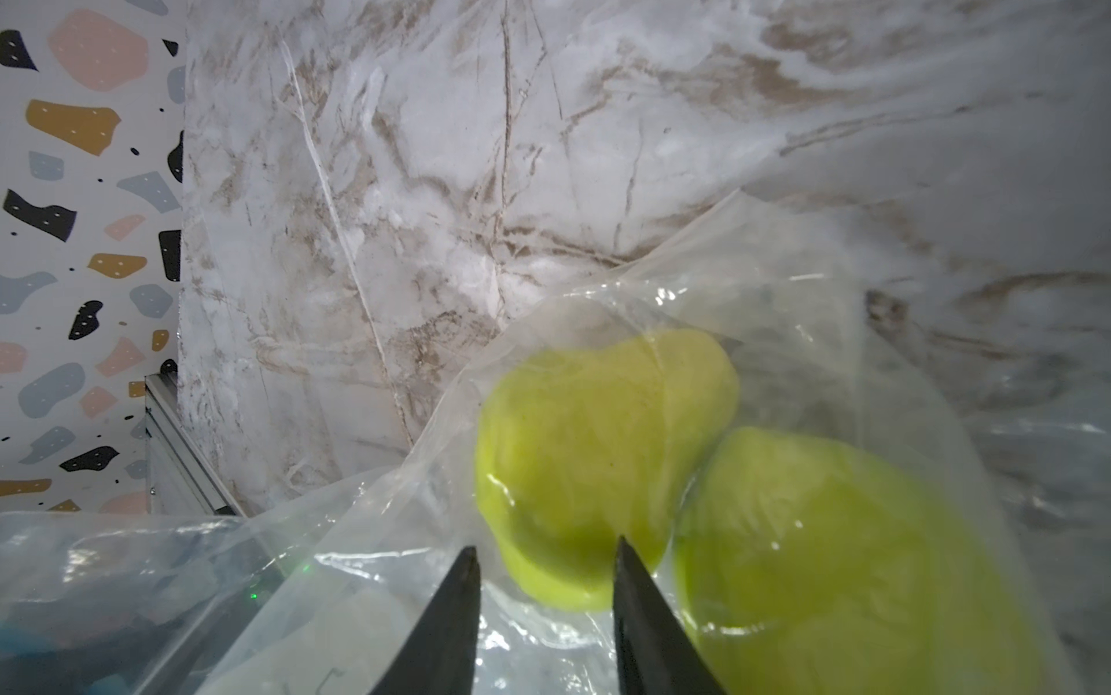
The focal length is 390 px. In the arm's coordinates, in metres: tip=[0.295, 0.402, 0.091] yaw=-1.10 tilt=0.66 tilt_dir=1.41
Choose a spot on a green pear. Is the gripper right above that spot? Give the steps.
Green pear: at (607, 486)
Where the gripper would land: (550, 567)
Gap right in the image: about 0.012 m
Gap up in the image: about 0.020 m
Image right, in the arm's axes = (cos(yaw), sin(yaw)) = (cos(-1.10), sin(-1.10)) = (0.454, -0.891)
Image up, in the arm's axes = (-sin(yaw), cos(yaw)) = (0.891, 0.454)
Move = gap right * image right + gap up * image up = 0.012 * (0.454, -0.891) + 0.020 * (0.891, 0.454) = (0.023, -0.002) m
New position = tip + move = (0.295, 0.402) + (0.023, -0.002) = (0.318, 0.400) m
Distance to move = sqrt(0.023^2 + (-0.002)^2) = 0.023 m
Lined up (within 0.02 m)? 0.023 >= 0.02, so no
